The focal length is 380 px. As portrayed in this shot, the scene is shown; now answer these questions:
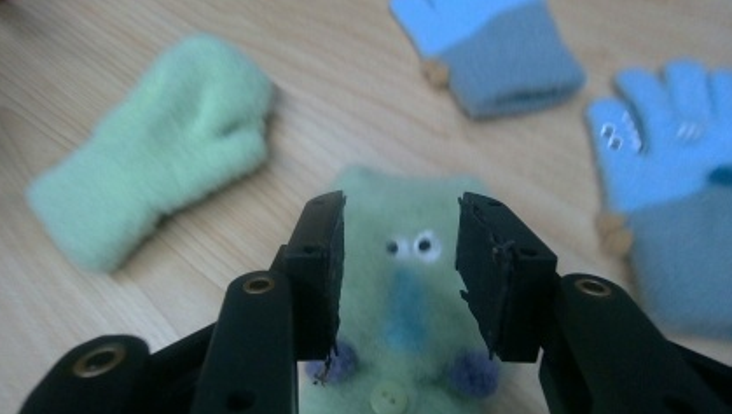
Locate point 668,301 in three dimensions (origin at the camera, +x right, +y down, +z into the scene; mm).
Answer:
(100, 31, 126)

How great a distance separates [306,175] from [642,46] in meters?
0.190

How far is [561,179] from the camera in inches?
6.57

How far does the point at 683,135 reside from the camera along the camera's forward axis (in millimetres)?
161

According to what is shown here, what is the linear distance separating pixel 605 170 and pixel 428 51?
0.102m

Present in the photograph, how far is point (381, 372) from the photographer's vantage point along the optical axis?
101 mm

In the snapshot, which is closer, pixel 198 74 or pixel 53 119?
pixel 198 74

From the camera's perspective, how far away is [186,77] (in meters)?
0.171

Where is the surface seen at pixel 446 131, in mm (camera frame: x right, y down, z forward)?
(39, -36, 183)

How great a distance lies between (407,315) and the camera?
10.4 centimetres

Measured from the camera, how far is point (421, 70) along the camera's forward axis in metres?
0.201

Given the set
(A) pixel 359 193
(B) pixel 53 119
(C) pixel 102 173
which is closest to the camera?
(A) pixel 359 193

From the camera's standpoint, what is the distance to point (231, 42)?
0.727 ft

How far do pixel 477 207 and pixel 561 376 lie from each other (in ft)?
0.127

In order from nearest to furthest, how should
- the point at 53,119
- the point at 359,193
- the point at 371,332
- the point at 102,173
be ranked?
the point at 371,332 < the point at 359,193 < the point at 102,173 < the point at 53,119

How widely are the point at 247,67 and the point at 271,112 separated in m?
0.026

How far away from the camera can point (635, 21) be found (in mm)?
209

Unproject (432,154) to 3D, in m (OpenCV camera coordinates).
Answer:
(0.031, -0.024, 0.177)

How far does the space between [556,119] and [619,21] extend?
8.4 centimetres

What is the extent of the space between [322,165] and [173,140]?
65mm

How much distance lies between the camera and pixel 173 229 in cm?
16.8

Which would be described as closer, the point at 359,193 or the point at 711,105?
the point at 359,193

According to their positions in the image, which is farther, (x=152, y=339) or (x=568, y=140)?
(x=568, y=140)
